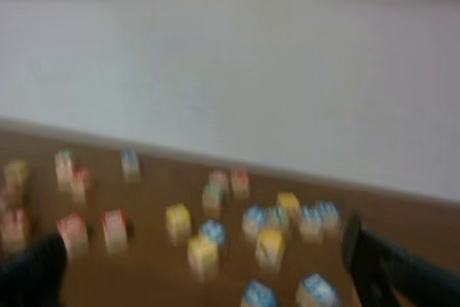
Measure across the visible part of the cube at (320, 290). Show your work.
True span ≈ 4.2 cm
Endpoints: (297, 290), (335, 290)
Span in pixels = 335 − 297 = 38 px
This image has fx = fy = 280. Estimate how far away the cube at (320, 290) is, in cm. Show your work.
Depth = focal length × true span / span in pixels = 280 × 4.2 / 38 = 30.9 cm
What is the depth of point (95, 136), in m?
0.755
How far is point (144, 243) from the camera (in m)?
0.415
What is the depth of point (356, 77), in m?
0.527
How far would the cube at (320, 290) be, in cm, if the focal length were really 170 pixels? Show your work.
Depth = focal length × true span / span in pixels = 170 × 4.2 / 38 = 18.8 cm
